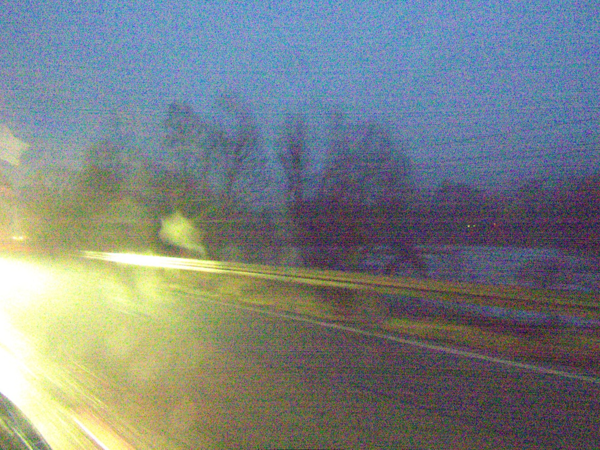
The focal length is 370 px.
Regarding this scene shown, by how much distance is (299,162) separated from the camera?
4788cm

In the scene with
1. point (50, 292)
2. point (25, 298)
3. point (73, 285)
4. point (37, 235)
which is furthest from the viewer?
point (37, 235)

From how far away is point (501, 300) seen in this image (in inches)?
1867

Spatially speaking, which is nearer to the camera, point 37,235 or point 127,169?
point 37,235

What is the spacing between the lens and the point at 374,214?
29.3m

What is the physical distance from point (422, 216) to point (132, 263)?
72.5ft

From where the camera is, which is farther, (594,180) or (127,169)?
(127,169)

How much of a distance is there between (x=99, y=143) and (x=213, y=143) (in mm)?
86496

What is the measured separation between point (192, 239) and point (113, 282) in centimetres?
3772

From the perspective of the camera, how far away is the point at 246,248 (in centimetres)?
7317

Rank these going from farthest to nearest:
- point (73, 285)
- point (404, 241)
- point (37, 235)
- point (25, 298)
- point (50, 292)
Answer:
point (37, 235)
point (404, 241)
point (73, 285)
point (50, 292)
point (25, 298)

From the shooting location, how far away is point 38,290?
31.8 feet

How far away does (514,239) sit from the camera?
745 inches

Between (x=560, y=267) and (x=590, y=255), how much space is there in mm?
2427

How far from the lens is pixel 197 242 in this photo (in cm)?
4867

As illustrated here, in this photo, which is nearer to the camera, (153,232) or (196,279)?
(196,279)

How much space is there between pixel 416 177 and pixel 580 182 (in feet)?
39.7

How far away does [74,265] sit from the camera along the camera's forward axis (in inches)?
645

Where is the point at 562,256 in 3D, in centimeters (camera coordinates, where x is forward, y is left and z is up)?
(2824, -2002, -233)

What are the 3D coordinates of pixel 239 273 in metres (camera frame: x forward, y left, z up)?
(8.48, 1.35, -1.06)

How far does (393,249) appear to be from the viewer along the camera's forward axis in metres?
40.3

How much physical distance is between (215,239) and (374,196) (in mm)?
20372

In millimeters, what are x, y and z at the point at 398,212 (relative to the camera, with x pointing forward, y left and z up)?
(29029, -7678, 994)
